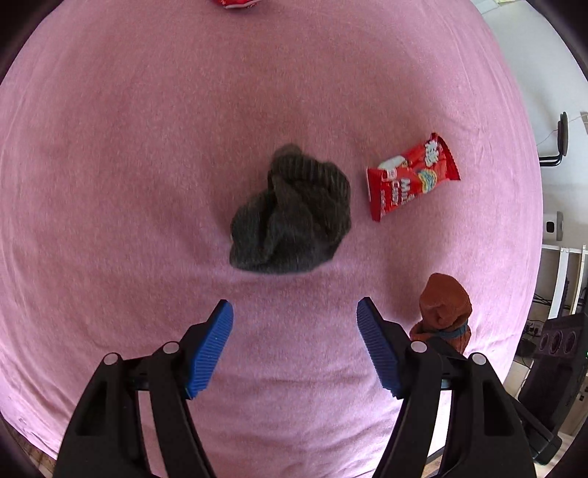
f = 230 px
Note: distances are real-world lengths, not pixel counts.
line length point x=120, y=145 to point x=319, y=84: 13.9 cm
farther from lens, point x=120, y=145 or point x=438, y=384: Point x=120, y=145
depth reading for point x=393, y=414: 19.2 cm
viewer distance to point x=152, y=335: 11.7 cm
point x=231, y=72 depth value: 11.1 cm
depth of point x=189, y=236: 11.9 cm
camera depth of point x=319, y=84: 12.8 cm
